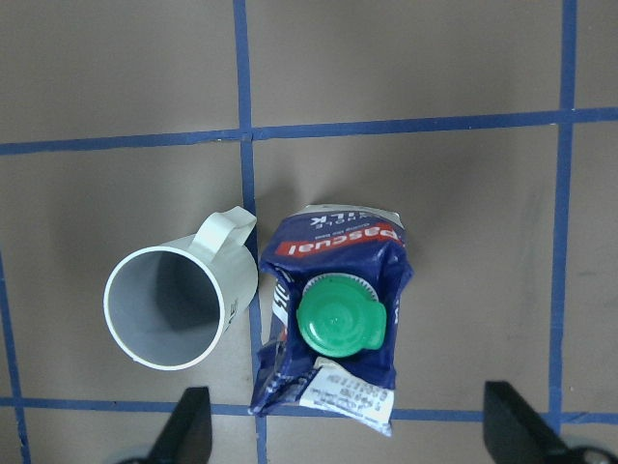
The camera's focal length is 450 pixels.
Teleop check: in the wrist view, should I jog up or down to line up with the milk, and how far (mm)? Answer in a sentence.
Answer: In the tool frame, the up-or-down offset from the tool line to the milk is 22 millimeters up.
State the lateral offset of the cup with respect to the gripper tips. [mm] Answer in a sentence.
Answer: The left-right offset of the cup with respect to the end effector is 127 millimeters left.
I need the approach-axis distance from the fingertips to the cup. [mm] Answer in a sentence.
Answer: Along where the gripper points, the separation between its tips and the cup is 199 millimeters.
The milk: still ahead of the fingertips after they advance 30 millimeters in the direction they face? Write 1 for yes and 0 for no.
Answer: 0
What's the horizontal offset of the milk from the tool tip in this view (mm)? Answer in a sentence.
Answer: The left/right gap between the gripper fingers and the milk measures 3 millimeters left.
